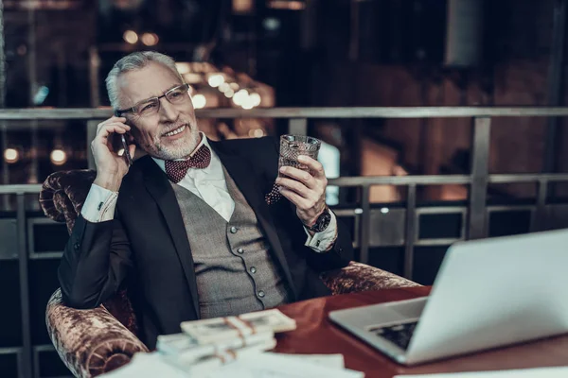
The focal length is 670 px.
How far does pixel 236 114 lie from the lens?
8.09ft

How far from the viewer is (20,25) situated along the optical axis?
25.5ft

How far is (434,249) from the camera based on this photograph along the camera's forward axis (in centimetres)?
283

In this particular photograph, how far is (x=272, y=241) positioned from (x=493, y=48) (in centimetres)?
390

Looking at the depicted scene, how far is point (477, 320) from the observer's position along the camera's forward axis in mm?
1070

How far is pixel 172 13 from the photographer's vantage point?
1076 cm

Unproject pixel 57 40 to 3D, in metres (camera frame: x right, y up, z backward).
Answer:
(-2.74, 1.80, -8.09)

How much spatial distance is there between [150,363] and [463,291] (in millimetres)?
504

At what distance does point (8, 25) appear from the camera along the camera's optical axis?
298 inches

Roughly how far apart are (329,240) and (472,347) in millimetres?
788

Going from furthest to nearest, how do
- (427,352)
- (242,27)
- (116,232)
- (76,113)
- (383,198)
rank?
(242,27) → (383,198) → (76,113) → (116,232) → (427,352)

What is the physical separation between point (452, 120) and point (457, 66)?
1210 mm

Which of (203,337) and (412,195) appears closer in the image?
(203,337)

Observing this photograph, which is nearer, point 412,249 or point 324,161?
point 412,249

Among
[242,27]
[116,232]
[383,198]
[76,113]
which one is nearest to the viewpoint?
[116,232]

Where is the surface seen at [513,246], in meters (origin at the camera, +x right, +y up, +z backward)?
(0.34, -0.09, -1.00)

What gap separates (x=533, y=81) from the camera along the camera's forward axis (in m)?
4.76

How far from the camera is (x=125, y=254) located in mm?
1805

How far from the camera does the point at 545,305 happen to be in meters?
1.13

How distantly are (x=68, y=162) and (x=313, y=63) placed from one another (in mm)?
5794

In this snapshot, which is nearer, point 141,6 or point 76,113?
point 76,113

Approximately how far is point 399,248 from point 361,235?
0.62 feet

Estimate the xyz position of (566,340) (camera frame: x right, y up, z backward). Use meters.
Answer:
(0.51, -0.27, -1.21)
